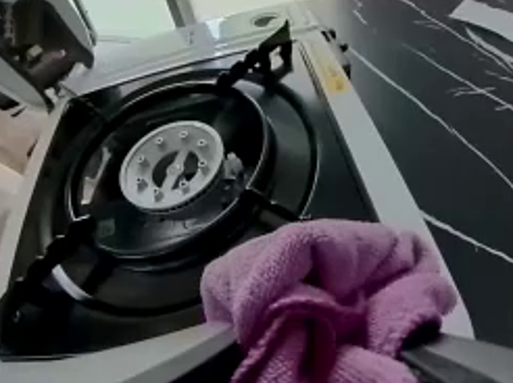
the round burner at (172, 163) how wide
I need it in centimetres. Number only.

7.0

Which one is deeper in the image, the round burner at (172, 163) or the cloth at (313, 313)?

round burner

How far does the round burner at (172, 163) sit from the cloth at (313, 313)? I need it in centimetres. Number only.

14.8

